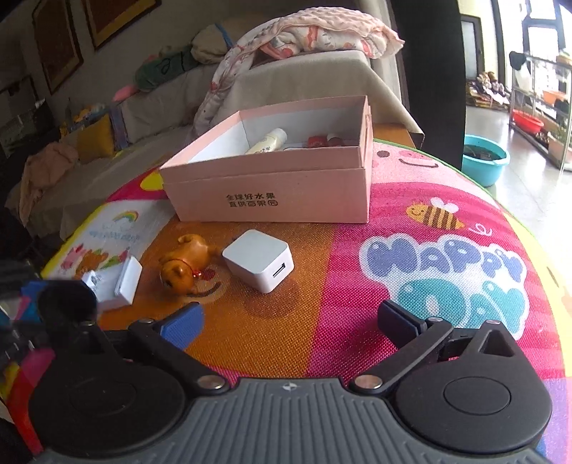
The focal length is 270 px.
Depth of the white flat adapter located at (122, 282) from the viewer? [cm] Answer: Approx. 19.8 cm
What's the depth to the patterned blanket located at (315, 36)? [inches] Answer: Approx. 15.8 in
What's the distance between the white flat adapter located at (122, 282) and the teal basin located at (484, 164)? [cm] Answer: Approx. 137.0 cm
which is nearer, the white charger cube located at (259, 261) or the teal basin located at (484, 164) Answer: The white charger cube
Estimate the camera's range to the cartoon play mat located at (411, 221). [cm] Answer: Approx. 20.5 cm
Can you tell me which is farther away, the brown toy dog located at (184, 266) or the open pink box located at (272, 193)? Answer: The open pink box
